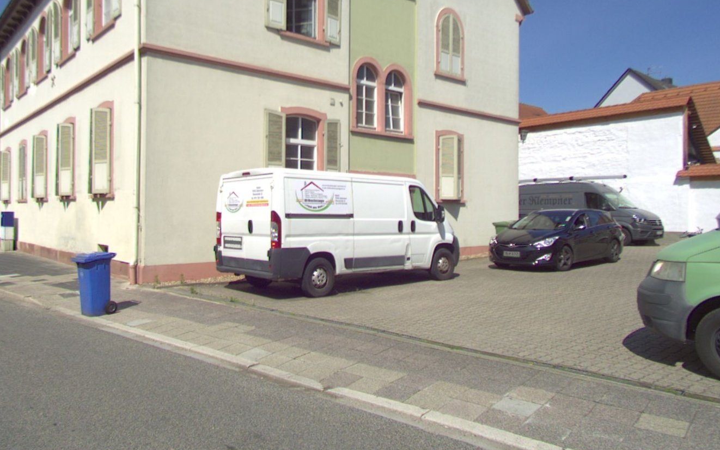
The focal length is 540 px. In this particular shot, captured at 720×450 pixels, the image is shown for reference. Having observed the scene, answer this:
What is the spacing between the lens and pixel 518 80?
63.9 feet

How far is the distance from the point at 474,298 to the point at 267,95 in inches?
245

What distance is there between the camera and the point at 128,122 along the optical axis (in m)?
10.6

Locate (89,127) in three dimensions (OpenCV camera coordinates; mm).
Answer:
(-6073, -2123, 11560)

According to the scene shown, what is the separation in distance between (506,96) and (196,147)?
11934 millimetres

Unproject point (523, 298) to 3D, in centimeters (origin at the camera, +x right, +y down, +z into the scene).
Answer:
(269, 118, 947)

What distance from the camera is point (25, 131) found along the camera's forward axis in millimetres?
17288

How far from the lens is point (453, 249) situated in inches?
478

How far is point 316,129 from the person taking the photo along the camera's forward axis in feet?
43.4

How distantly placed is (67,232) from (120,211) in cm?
386

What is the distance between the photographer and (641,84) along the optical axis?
51190 millimetres

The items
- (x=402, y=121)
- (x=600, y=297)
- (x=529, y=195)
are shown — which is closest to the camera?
(x=600, y=297)

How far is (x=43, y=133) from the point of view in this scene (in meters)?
15.6

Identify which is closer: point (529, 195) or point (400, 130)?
point (400, 130)

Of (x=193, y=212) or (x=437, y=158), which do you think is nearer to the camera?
(x=193, y=212)

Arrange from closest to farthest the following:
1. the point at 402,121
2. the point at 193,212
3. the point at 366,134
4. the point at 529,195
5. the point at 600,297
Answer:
the point at 600,297 < the point at 193,212 < the point at 366,134 < the point at 402,121 < the point at 529,195

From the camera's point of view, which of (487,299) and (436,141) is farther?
(436,141)

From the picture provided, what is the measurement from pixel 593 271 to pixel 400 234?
6.14m

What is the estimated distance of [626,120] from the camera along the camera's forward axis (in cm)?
2405

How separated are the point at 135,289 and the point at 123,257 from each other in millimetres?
1110

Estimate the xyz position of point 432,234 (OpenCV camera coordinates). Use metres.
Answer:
(1.48, 0.19, 11.56)

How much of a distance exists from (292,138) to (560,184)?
14814 millimetres

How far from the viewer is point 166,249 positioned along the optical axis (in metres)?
10.4
